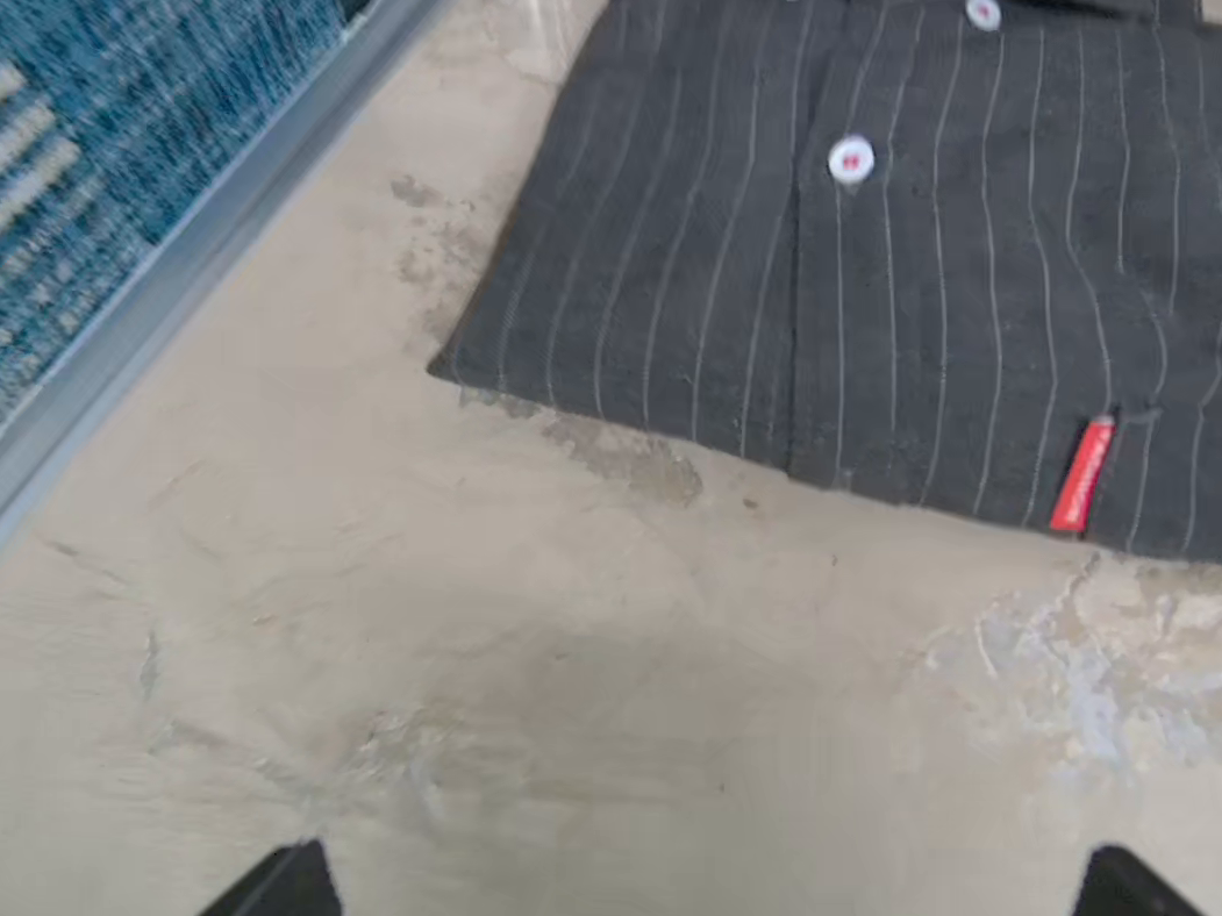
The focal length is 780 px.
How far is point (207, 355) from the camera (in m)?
0.22
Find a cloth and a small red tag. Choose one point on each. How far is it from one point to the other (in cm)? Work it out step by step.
Cloth: at (931, 202), depth ≈ 19.6 cm
Small red tag: at (1071, 513), depth ≈ 18.1 cm
Difference across the image ≈ 7.7 cm
Depth difference = 19.6 - 18.1 = 1.5 cm
Straight-line distance = √(difference across the image² + depth difference²) = √(7.7² + 1.5²) = 7.8 cm
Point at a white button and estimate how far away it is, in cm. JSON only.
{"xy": [854, 155], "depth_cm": 20.5}
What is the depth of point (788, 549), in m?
0.19
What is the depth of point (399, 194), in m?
0.25
